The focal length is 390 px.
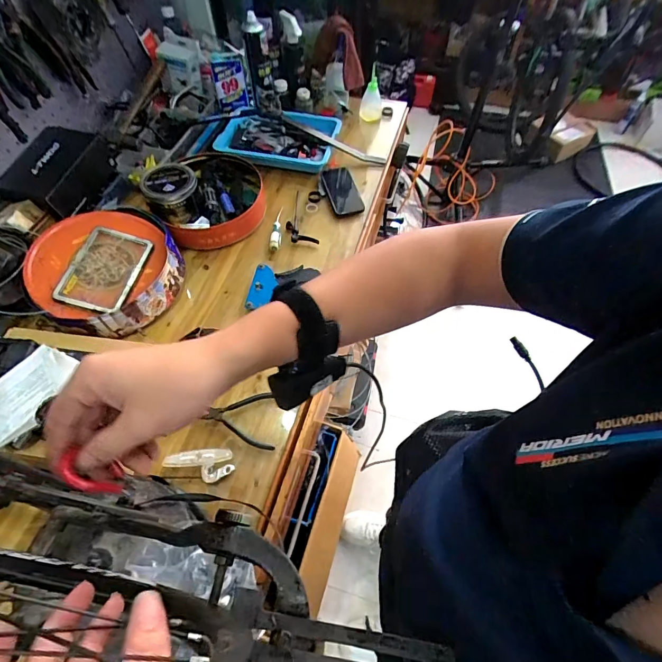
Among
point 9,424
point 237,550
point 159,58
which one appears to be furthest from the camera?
point 159,58

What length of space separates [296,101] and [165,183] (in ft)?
1.663

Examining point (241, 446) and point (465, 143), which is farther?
point (465, 143)

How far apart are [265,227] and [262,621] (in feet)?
2.703

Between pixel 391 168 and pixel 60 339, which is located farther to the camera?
pixel 391 168

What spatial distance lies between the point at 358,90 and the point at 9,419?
1.234m

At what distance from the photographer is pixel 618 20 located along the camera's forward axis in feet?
4.591

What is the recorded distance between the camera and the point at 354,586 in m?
1.227

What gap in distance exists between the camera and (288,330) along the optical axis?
0.294 metres

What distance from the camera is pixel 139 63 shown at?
1.042 meters

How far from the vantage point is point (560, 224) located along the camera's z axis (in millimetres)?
272

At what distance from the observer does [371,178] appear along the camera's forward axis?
3.544ft

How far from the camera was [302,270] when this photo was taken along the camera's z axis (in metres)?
0.861

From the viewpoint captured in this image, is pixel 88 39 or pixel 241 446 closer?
pixel 241 446

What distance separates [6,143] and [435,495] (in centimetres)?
107.0

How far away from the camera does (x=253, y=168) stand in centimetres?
103.2

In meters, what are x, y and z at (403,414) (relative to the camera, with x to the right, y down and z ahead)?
(0.224, 0.259, 1.205)

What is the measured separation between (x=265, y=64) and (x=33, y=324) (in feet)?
2.808

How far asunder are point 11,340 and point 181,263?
0.335 m

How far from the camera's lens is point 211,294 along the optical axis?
0.856 m

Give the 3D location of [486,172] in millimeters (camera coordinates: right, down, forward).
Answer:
(939, -962, 2346)

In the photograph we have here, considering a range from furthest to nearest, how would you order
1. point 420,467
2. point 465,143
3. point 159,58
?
point 465,143 > point 159,58 > point 420,467

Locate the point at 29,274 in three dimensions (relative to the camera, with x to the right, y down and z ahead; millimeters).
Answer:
(-579, -109, 746)
